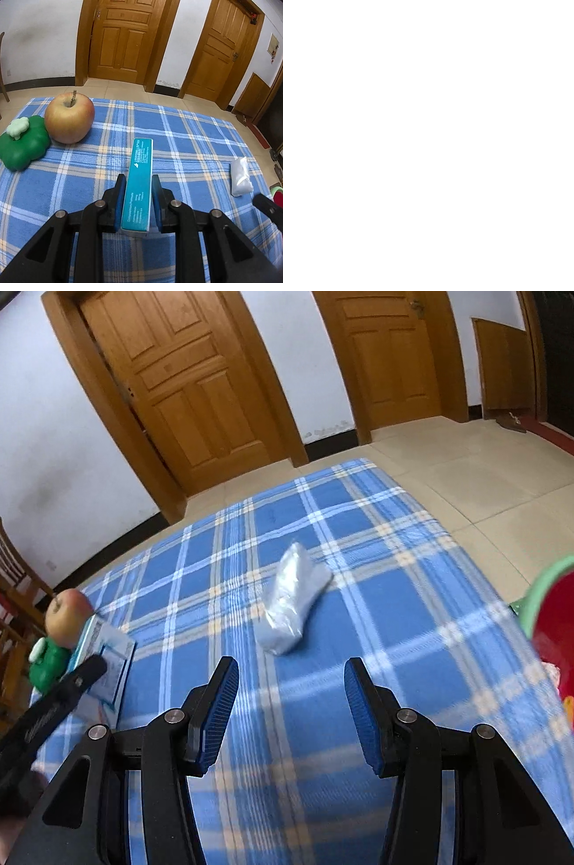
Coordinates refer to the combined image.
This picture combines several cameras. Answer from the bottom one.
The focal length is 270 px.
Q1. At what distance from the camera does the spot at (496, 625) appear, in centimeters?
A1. 12.8 centimeters

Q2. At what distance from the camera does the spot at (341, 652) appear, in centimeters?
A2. 15.6 centimeters

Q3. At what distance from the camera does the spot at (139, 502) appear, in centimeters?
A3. 152.5 centimeters

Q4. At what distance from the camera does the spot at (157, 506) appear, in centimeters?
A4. 159.0 centimeters

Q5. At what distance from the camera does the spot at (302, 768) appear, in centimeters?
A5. 11.7 centimeters

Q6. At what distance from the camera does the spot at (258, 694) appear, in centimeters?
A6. 15.5 centimeters

